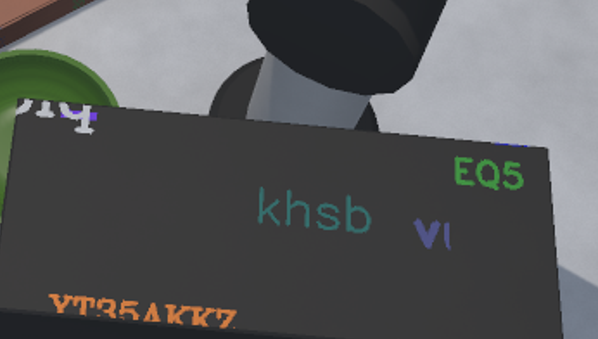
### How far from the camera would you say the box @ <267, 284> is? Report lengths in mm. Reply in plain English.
It's roughly 312 millimetres from the lens.

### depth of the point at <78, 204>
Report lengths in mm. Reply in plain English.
311 millimetres or so.

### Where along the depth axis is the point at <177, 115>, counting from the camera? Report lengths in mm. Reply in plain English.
Close to 326 millimetres.

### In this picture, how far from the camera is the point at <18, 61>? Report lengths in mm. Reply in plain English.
Close to 530 millimetres.

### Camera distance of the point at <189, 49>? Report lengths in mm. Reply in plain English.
Somewhere near 570 millimetres.

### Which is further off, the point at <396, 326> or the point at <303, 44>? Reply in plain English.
The point at <303, 44> lies farther out.

